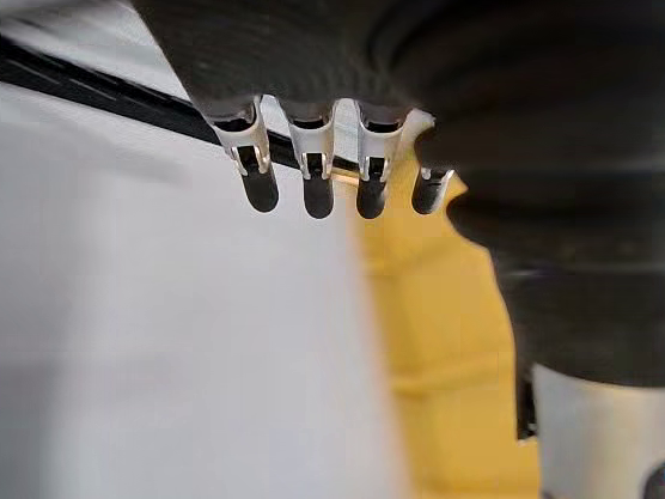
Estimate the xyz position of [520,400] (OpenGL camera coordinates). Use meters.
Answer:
(0.033, -0.026, -0.059)

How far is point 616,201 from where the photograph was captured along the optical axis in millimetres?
43

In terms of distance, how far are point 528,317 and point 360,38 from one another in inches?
2.14

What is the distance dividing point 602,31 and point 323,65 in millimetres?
52

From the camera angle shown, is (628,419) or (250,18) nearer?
(628,419)

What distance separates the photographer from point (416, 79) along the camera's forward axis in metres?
0.061

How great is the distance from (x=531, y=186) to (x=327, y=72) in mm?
53

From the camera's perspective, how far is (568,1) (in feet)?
0.130

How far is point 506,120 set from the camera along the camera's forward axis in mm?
48

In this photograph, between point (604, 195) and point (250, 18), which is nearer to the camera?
point (604, 195)

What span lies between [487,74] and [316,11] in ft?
0.106

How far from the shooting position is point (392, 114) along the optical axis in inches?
4.54

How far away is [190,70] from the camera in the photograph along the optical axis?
0.260 feet

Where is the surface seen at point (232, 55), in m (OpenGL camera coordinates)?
(-0.020, 0.039, -0.076)

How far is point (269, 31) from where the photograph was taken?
0.070 m

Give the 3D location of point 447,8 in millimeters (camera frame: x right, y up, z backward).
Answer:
(16, 32, -49)

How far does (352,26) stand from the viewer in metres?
0.063

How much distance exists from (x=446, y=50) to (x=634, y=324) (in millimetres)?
46

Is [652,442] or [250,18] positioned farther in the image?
[250,18]

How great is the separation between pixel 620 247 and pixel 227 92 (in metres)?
0.087

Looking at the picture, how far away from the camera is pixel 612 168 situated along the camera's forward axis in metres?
0.042
